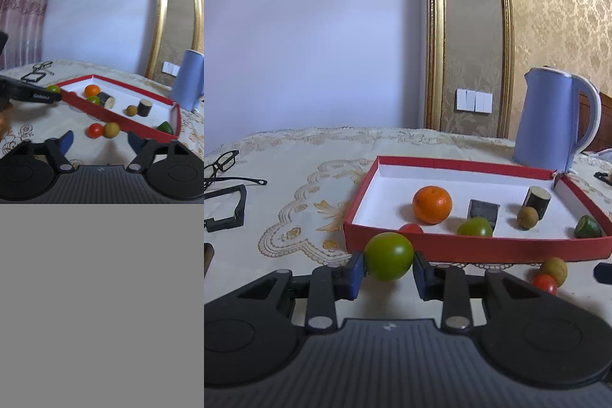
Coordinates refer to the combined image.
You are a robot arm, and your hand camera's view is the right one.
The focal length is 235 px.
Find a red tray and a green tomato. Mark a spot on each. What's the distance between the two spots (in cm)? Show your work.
Red tray: at (481, 248), depth ≈ 18.8 cm
Green tomato: at (389, 256), depth ≈ 13.4 cm
Gap in the image plane ≈ 8.0 cm
Depth gap = 18.8 - 13.4 = 5.4 cm
Straight-line distance = √(gap in the image plane² + depth gap²) = √(8.0² + 5.4²) = 9.7 cm
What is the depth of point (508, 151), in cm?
55.0
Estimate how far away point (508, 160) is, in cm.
48.0
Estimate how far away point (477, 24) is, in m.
0.737
